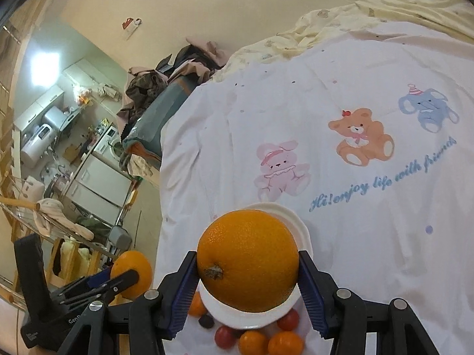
the orange @ [247, 251] aperture needed: 0.053 meters
depth reading for the orange @ [247, 251]: 0.092 meters
the soft white sheet @ [393, 224] or the plate @ [236, 319] nearer camera: the soft white sheet
